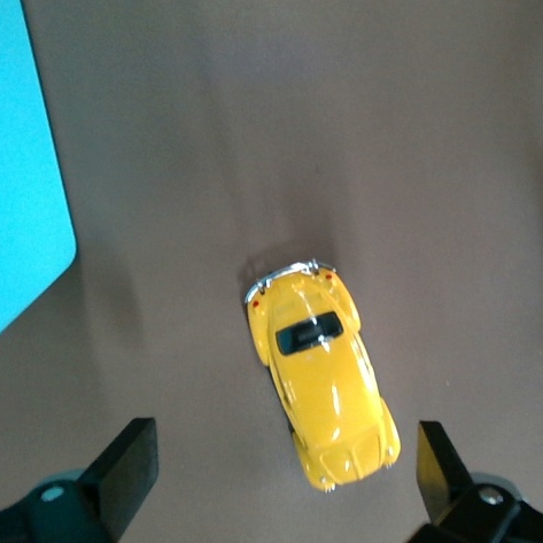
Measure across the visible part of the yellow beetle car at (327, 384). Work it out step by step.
Actual size ≈ 10.0 cm
Endpoints: (282, 269), (364, 476)
Size in the image = √((364 - 282)² + (476 - 269)²) = 223 px
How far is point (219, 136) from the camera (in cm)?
18.1
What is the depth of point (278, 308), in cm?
18.1
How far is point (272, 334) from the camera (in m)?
0.179
